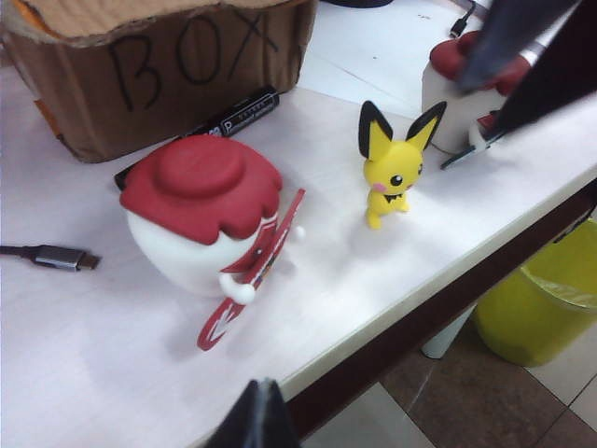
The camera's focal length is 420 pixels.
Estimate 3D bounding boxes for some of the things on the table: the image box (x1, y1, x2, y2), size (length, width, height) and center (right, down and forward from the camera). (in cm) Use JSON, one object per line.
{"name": "red and white figurine", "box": [120, 135, 304, 350], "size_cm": [6.2, 6.0, 7.4], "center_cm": [-3.6, 0.7, 19.0]}

